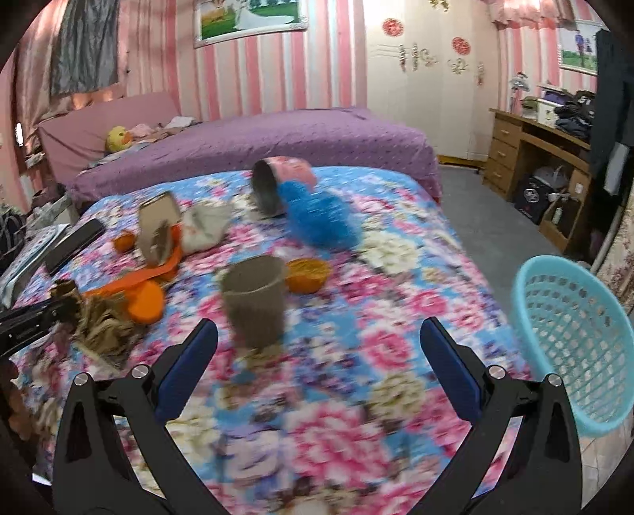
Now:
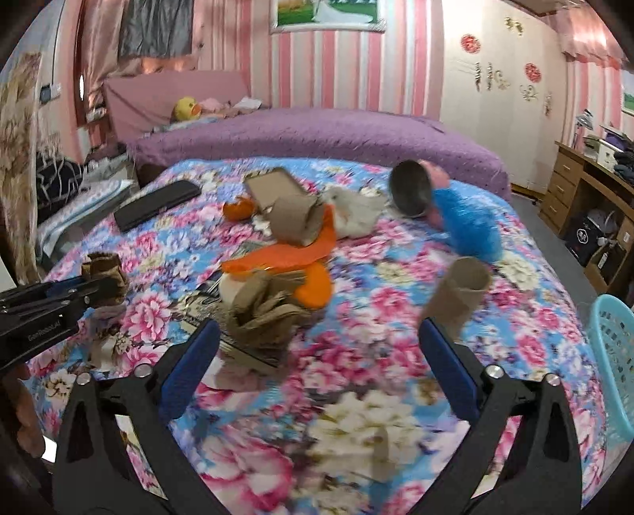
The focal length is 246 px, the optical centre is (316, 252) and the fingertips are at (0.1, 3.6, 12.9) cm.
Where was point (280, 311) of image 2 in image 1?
[102, 325]
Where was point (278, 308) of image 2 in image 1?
[102, 323]
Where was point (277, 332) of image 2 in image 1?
[107, 342]
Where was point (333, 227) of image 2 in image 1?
[180, 244]
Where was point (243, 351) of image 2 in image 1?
[103, 359]
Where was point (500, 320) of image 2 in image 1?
[344, 315]
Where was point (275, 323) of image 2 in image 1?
[103, 335]
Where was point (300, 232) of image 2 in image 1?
[152, 254]
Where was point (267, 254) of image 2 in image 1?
[124, 279]
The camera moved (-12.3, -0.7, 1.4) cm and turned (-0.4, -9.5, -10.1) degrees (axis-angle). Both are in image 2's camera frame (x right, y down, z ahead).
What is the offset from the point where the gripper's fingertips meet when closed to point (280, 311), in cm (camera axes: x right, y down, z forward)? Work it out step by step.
In image 1: (102, 325)
Lens distortion: too large to triangulate
Depth ~ 13.6 cm
Right of the camera ~ -2.1 cm
Down from the camera ~ 3.4 cm
From the fingertips = (right, down, depth) - fingertips = (-2.1, 3.4, 13.6) - (0.1, 3.6, 12.9) = (-2.2, -0.2, 0.7) cm
Is that point where the fingertips would close? maybe
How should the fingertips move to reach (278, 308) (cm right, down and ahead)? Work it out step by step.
In image 1: (102, 323)
Lens distortion: too large to triangulate
Depth ~ 13.8 cm
Right of the camera = (x - centre x) * depth / focal length = (278 - 316) * 13.8 / 246 = -2.1 cm
Down from the camera = (y - centre y) * depth / focal length = (308 - 252) * 13.8 / 246 = 3.1 cm
From the fingertips = (right, down, depth) - fingertips = (-2.1, 3.1, 13.8) - (0.1, 3.6, 12.9) = (-2.2, -0.5, 0.9) cm
Is that point where the fingertips would close? maybe
